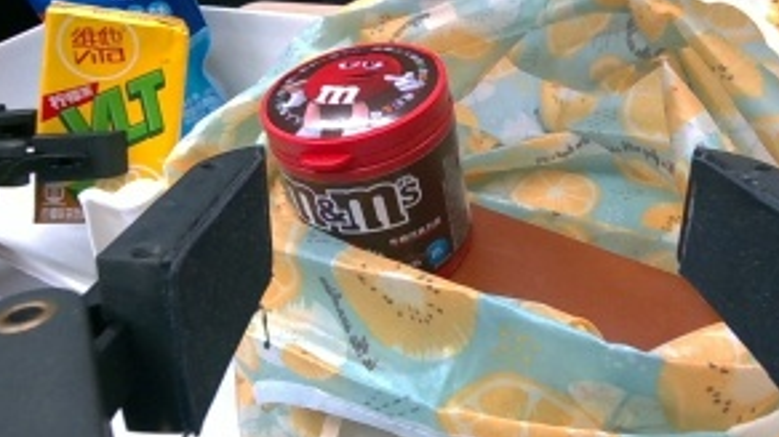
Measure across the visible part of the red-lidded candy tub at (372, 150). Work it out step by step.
Actual span ~ 5.8 cm
Edges: (281, 174), (458, 149)
Span in pixels = sqrt((458 - 281)**2 + (174 - 149)**2) = 179 px
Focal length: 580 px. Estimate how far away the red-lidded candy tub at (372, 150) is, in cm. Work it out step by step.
Distance = focal length * actual span / span in pixels = 580 * 5.8 / 179 = 18.8 cm
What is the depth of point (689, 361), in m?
0.135
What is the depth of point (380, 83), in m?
0.188
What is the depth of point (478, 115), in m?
0.343
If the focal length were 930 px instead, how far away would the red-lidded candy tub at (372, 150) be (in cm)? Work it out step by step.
Distance = focal length * actual span / span in pixels = 930 * 5.8 / 179 = 30.1 cm
